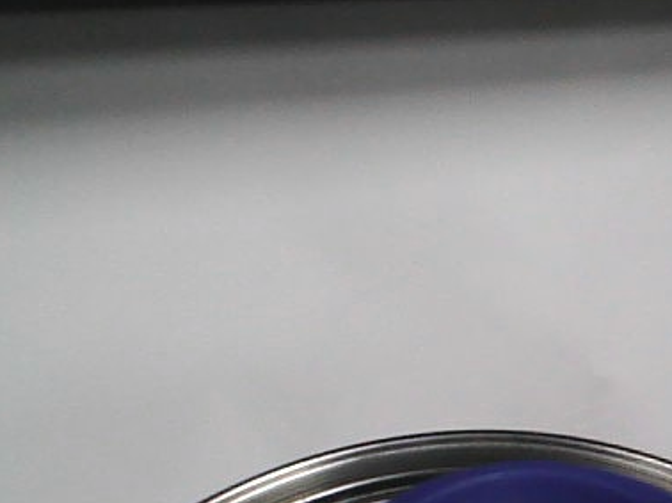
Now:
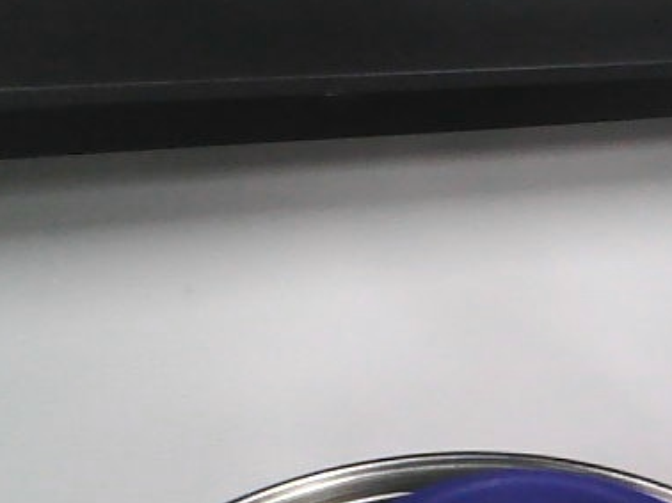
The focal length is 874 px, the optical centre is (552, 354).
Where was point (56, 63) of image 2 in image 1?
out of view
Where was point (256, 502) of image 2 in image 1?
moved
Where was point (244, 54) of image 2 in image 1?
out of view
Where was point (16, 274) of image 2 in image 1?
out of view
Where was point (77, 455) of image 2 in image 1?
out of view
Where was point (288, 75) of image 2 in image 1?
out of view
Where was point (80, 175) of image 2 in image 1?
out of view
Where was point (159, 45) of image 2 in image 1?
out of view
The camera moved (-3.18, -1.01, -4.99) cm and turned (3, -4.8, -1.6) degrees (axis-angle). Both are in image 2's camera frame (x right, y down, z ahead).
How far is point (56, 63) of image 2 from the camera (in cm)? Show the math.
Match in image 1: out of view, so can't triangulate
Depth by eye: about 27.0 cm
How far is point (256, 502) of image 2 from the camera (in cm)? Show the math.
Match in image 1: it moved, so can't triangulate
Depth by eye: about 16.3 cm
